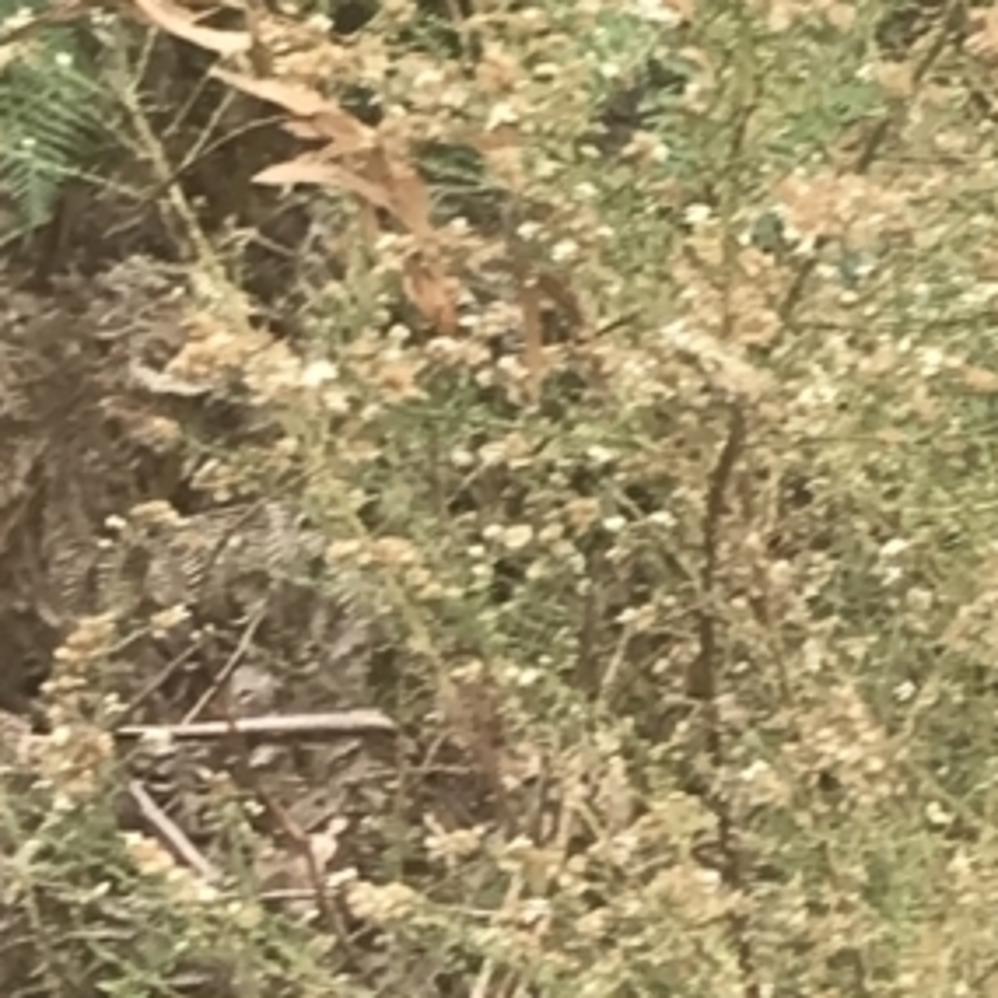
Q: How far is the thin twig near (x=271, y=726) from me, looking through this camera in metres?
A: 2.91 metres
